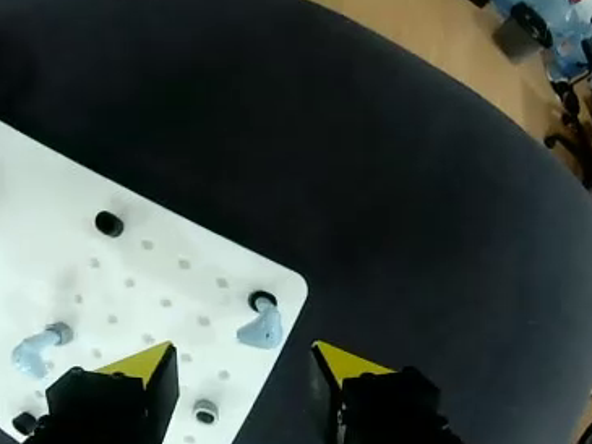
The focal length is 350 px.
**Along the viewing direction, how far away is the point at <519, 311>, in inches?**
About 8.1 inches.

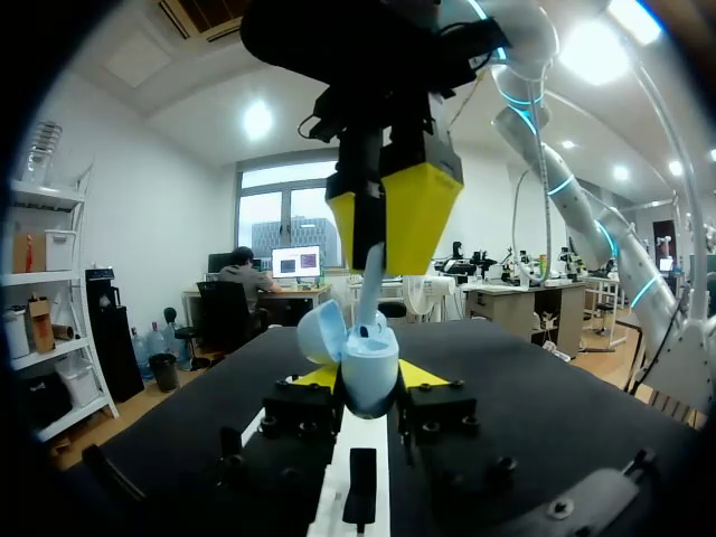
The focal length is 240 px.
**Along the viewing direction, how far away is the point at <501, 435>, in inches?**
About 6.9 inches.

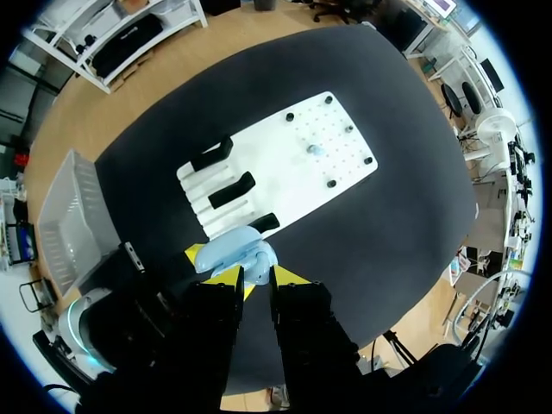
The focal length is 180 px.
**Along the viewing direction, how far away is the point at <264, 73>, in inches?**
About 10.8 inches.

